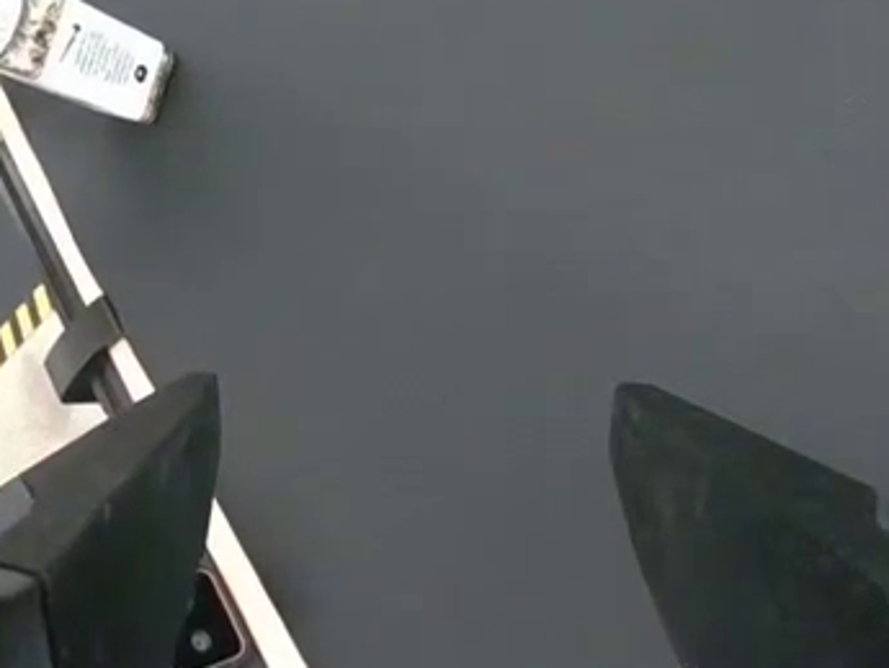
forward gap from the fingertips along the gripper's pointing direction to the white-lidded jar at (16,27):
27.5 cm
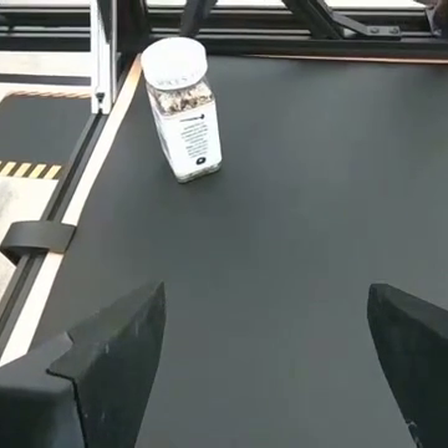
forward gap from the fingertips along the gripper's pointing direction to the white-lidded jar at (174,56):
20.7 cm
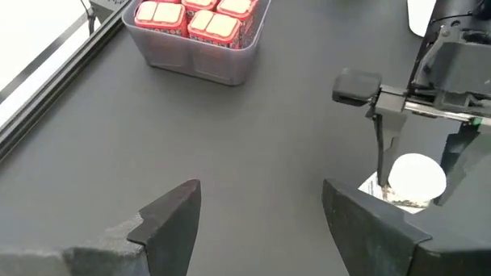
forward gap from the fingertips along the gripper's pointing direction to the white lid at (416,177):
12.3 cm
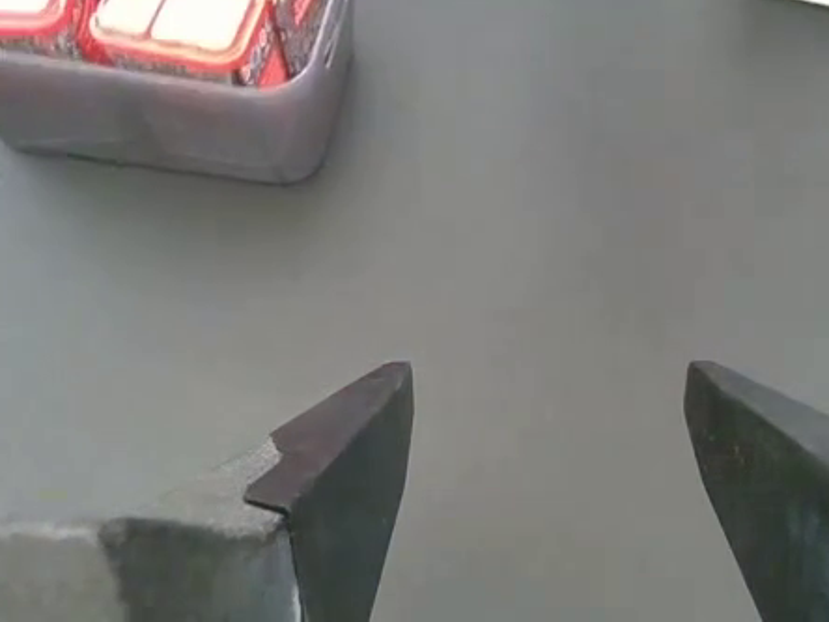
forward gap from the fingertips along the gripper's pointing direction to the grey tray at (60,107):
19.2 cm
